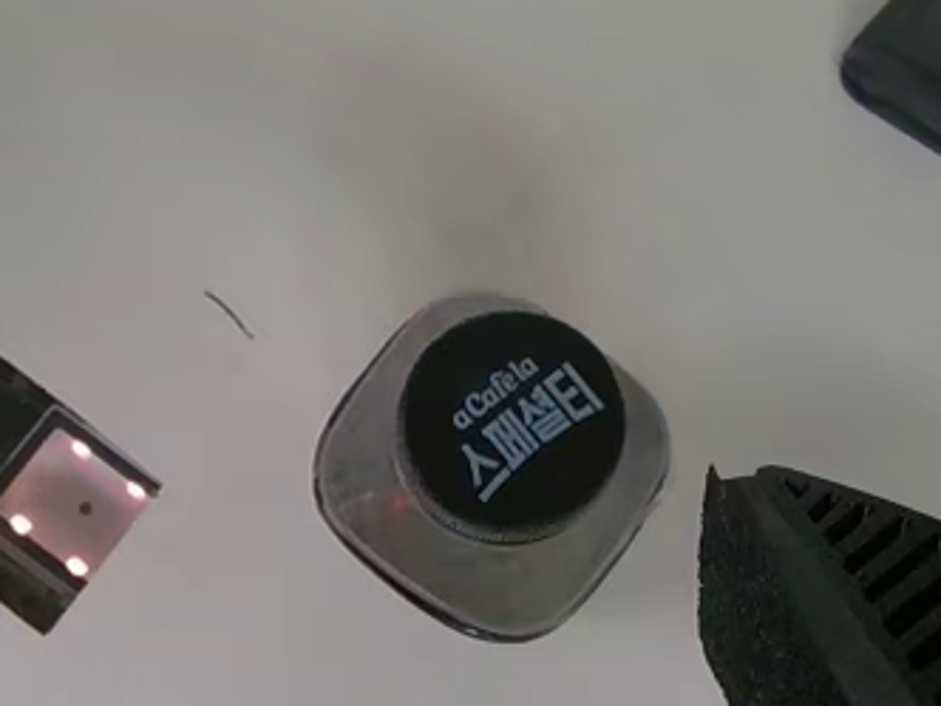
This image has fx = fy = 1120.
> What's the distance from my viewpoint to the black cap @ 511,421? No need to be exact. Answer in a sentence.
The range from the camera to the black cap @ 511,421 is 0.19 m.
> What's the actual width across the black cap @ 511,421? No need to be exact. Answer in a sentence.
Measured across, the black cap @ 511,421 comes to 0.04 m.
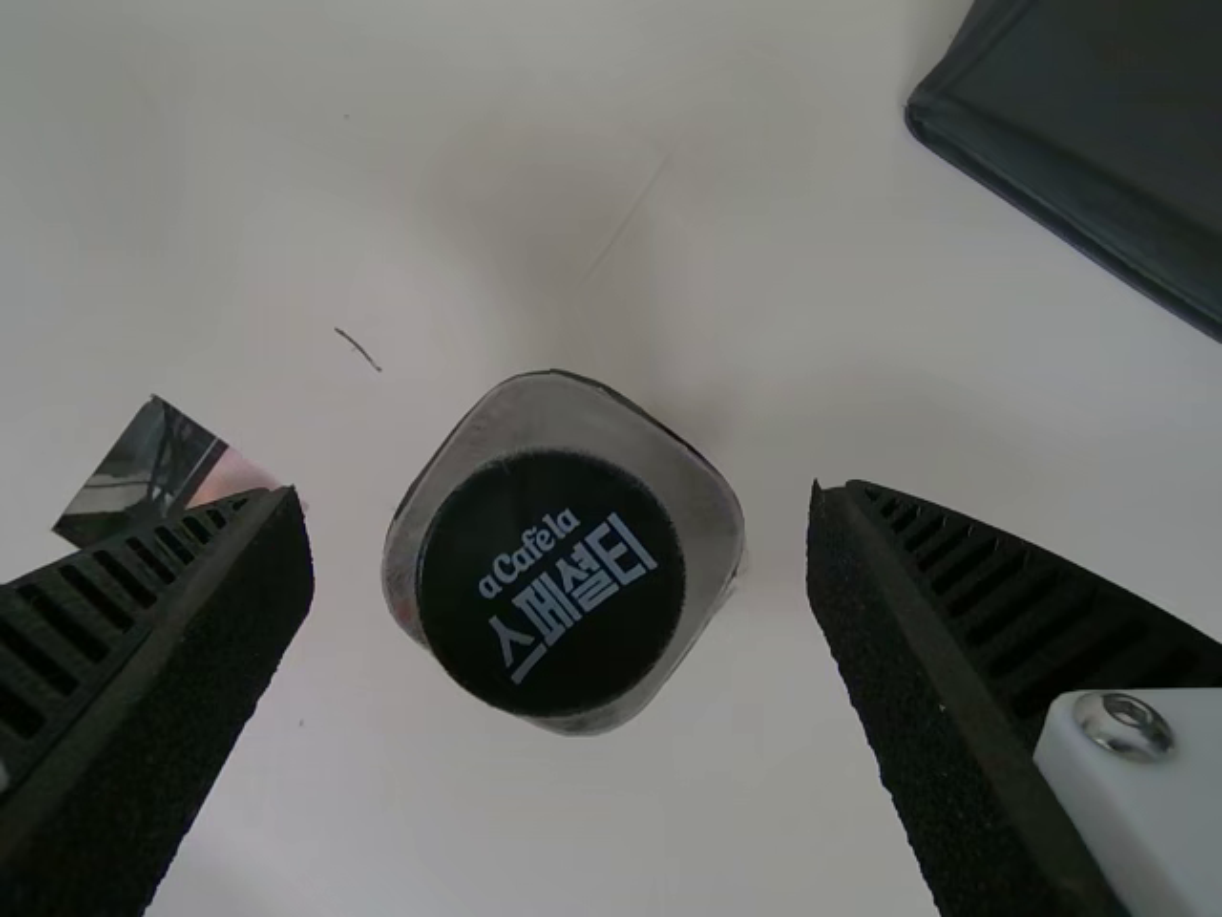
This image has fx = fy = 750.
> What's the distance from my viewpoint to the black cap @ 548,577? No need to be exact. Answer in a sentence.
The range from the camera to the black cap @ 548,577 is 0.11 m.
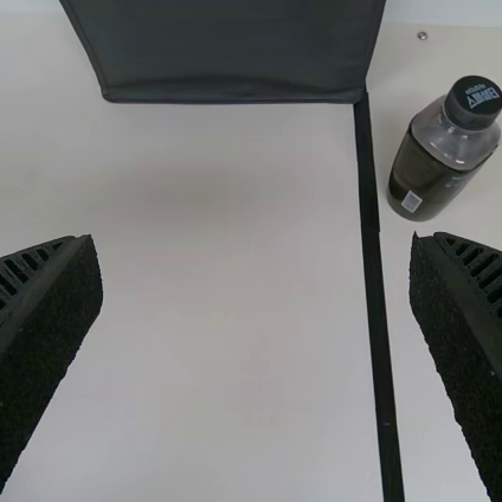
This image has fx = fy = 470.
> What's the distance from my viewpoint to the black cap @ 475,98? No need to be exact. Answer in a sentence.
The range from the camera to the black cap @ 475,98 is 0.34 m.
